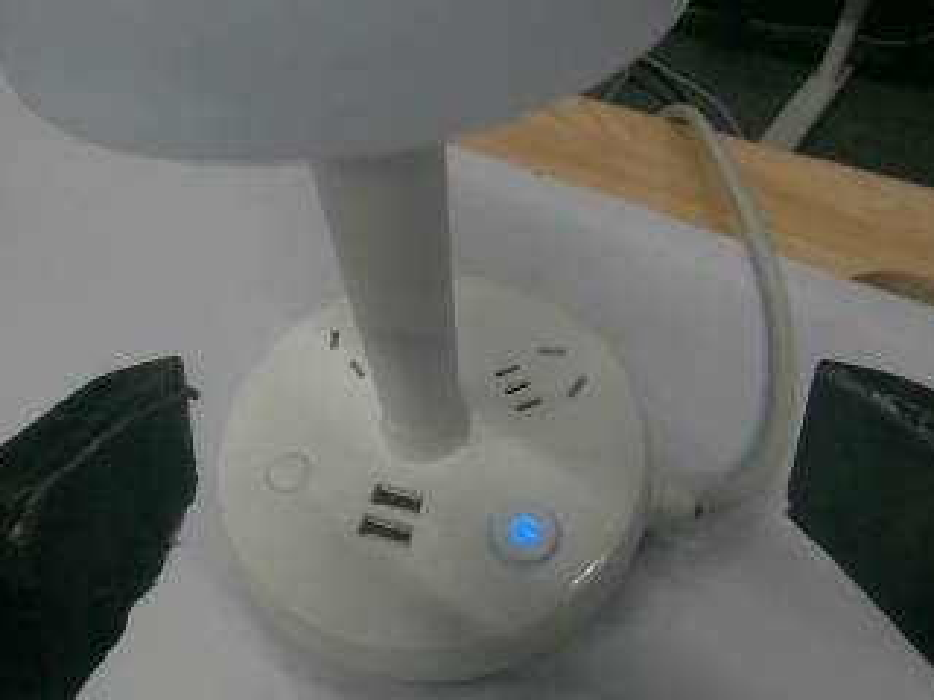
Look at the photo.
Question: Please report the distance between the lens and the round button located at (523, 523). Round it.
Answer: 6 in

